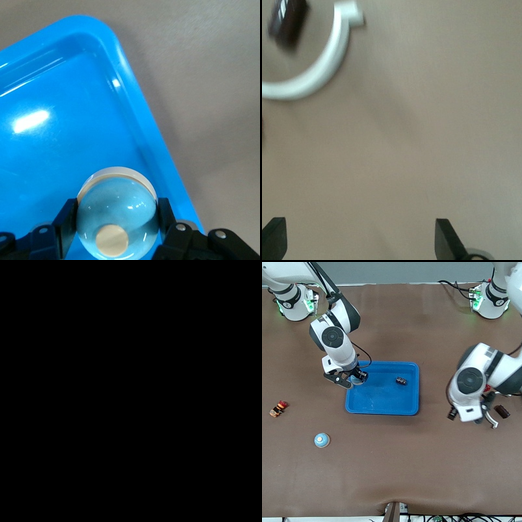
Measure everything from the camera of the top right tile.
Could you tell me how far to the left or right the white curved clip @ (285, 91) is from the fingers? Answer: Roughly 9.4 centimetres to the left for the white curved clip @ (285, 91).
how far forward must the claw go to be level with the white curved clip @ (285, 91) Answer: Estimated 13.1 centimetres.
